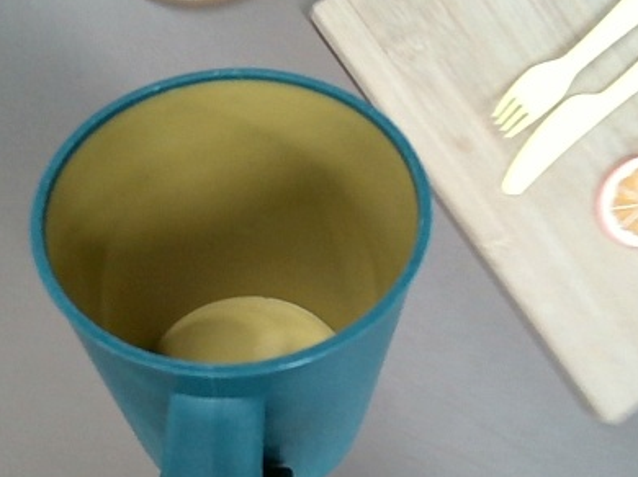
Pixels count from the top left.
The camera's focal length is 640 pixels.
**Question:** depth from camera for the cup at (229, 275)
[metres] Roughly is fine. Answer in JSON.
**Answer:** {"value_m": 0.20}

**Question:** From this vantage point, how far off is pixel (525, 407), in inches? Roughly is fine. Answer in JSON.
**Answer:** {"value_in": 17}

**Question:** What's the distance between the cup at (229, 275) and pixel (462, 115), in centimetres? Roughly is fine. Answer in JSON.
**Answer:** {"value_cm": 25}

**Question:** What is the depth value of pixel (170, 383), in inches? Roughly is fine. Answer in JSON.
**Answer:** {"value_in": 4}

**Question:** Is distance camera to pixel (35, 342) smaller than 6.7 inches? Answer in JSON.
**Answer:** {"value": false}

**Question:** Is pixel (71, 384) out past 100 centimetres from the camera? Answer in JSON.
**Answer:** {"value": false}

